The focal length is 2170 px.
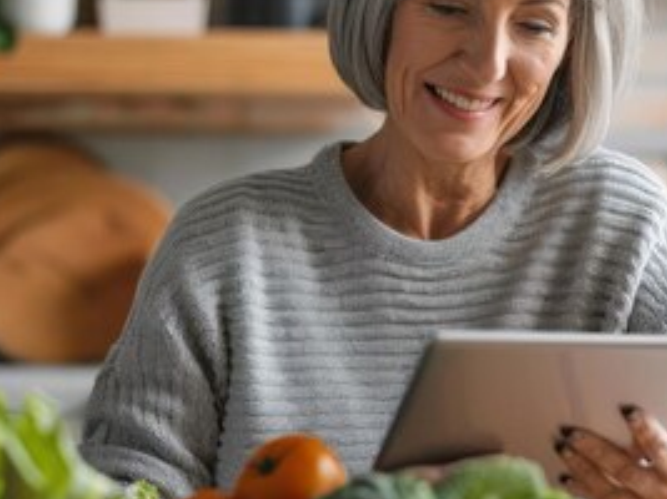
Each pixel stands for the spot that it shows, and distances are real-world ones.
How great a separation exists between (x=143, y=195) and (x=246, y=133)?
25 centimetres

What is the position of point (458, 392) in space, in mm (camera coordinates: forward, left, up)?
(1510, -87, -100)

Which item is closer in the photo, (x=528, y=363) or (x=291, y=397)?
(x=528, y=363)

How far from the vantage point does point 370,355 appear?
6.96ft

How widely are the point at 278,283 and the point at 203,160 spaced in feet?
6.05

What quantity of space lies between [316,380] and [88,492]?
35.6 inches

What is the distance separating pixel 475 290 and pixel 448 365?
0.70 meters

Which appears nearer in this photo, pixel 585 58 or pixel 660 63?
pixel 585 58

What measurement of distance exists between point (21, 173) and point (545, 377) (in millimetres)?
2501

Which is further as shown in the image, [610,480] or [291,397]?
[291,397]

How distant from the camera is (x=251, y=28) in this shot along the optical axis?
3.73 meters

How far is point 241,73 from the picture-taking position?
3640 millimetres

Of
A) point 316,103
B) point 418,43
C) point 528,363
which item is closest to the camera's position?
point 528,363

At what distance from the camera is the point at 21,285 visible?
12.4ft

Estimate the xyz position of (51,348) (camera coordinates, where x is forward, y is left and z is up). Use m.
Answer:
(3.77, 0.49, -0.17)

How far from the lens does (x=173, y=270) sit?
6.97 feet

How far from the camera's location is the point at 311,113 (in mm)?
3973

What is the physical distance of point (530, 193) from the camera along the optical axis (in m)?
2.22

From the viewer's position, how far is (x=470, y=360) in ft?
4.79

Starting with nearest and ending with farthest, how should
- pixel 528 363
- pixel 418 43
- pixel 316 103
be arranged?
pixel 528 363 < pixel 418 43 < pixel 316 103

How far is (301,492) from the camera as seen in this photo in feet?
4.63

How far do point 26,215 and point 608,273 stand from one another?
1.85 m

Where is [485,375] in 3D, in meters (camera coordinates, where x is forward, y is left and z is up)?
(1.49, -0.10, -0.09)
